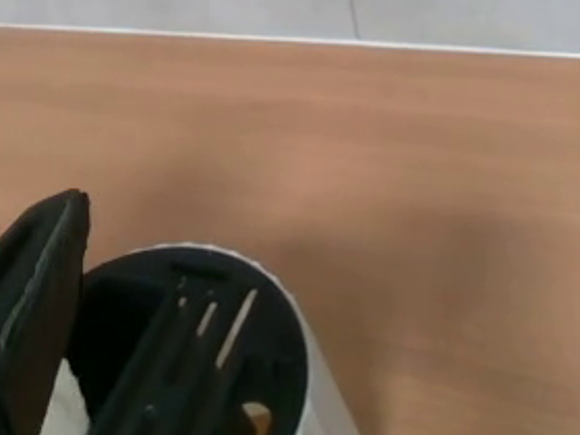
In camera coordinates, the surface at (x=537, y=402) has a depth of 457 mm.
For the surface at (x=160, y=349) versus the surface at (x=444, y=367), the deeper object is the surface at (x=444, y=367).
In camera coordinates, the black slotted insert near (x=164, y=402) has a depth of 274 mm.
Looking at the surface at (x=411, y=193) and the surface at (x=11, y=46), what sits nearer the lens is the surface at (x=411, y=193).
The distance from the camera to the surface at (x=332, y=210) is 629 mm.
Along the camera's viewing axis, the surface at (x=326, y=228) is 613 mm out.
